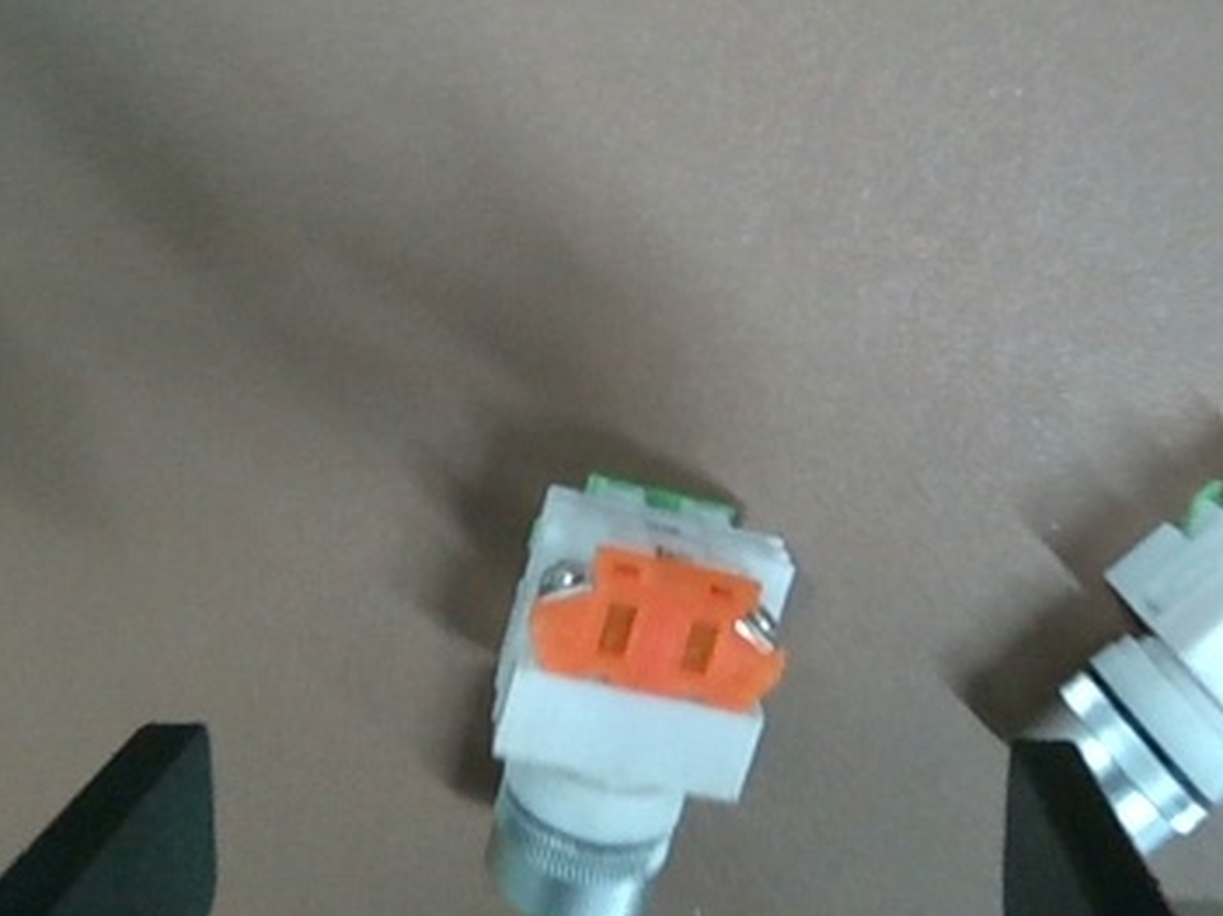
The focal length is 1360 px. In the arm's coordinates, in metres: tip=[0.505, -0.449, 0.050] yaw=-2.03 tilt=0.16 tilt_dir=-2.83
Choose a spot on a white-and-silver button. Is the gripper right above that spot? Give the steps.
White-and-silver button: at (632, 677)
Going straight down, the gripper lands at: (603, 720)
Error right in the picture ≈ 0.005 m
Error up in the picture ≈ 0.007 m
Picture right, in the arm's axes = (cos(yaw), sin(yaw)) = (cos(-2.03), sin(-2.03)) = (-0.443, -0.896)
Picture up, in the arm's axes = (-sin(yaw), cos(yaw)) = (0.896, -0.443)
Move = error right × picture right + error up × picture up = 0.005 × (-0.443, -0.896) + 0.007 × (0.896, -0.443) = (0.004, -0.008) m
New position = tip + move = (0.505, -0.449) + (0.004, -0.008) = (0.509, -0.457) m
Length of the move = √(0.004² + (-0.008)²) = 0.009 m
Lined up (within 0.02 m)? 0.009 < 0.02, so yes
